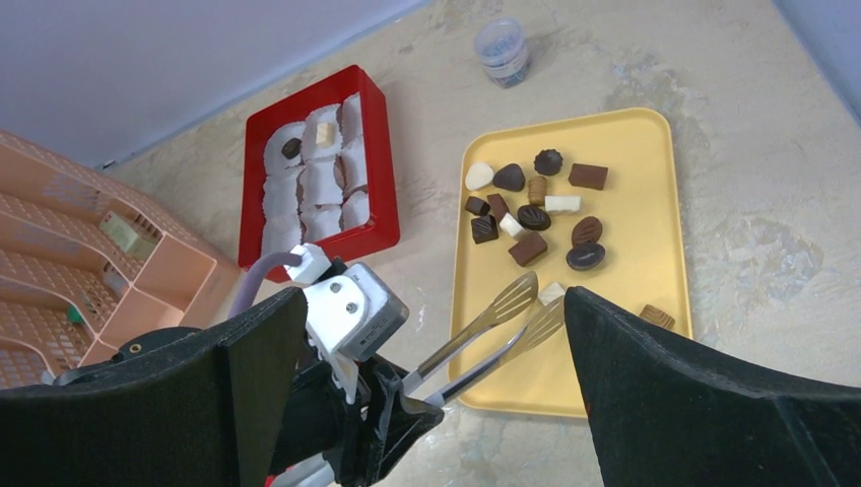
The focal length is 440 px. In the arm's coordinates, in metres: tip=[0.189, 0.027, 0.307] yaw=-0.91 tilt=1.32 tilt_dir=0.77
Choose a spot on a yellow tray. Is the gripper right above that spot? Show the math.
Yellow tray: pixel (619, 139)
Going straight down, the gripper lands at: (570, 383)
Error right in the image ≈ 0.079 m
Error up in the image ≈ 0.242 m
Image right, in the arm's axes = (cos(yaw), sin(yaw)) = (cos(-0.91), sin(-0.91)) = (0.614, -0.790)
Image up, in the arm's axes = (-sin(yaw), cos(yaw)) = (0.790, 0.614)
Move = error right × image right + error up × image up = 0.079 × (0.614, -0.790) + 0.242 × (0.790, 0.614) = (0.240, 0.086) m
Target = tip + move = (0.189, 0.027) + (0.240, 0.086) = (0.429, 0.113) m
Distance to move = √(0.240² + 0.086²) = 0.255 m
Lined up (within 0.02 m)? 0.255 ≥ 0.02, so no
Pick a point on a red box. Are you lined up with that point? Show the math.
Red box: pixel (356, 242)
Going straight down, the gripper lands at: (570, 383)
Error right in the image ≈ -0.217 m
Error up in the image ≈ 0.162 m
Image right, in the arm's axes = (cos(yaw), sin(yaw)) = (cos(-0.91), sin(-0.91)) = (0.614, -0.790)
Image up, in the arm's axes = (-sin(yaw), cos(yaw)) = (0.790, 0.614)
Move = error right × image right + error up × image up = -0.217 × (0.614, -0.790) + 0.162 × (0.790, 0.614) = (-0.005, 0.271) m
Target = tip + move = (0.189, 0.027) + (-0.005, 0.271) = (0.184, 0.298) m
Distance to move = √((-0.005)² + 0.271²) = 0.271 m
Lined up (within 0.02 m)? 0.271 ≥ 0.02, so no
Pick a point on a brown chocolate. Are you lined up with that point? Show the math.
Brown chocolate: pixel (587, 230)
Going straight down, the gripper lands at: (570, 383)
Error right in the image ≈ 0.034 m
Error up in the image ≈ 0.140 m
Image right, in the arm's axes = (cos(yaw), sin(yaw)) = (cos(-0.91), sin(-0.91)) = (0.614, -0.790)
Image up, in the arm's axes = (-sin(yaw), cos(yaw)) = (0.790, 0.614)
Move = error right × image right + error up × image up = 0.034 × (0.614, -0.790) + 0.140 × (0.790, 0.614) = (0.131, 0.059) m
Target = tip + move = (0.189, 0.027) + (0.131, 0.059) = (0.320, 0.086) m
Distance to move = √(0.131² + 0.059²) = 0.144 m
Lined up (within 0.02 m)? 0.144 ≥ 0.02, so no
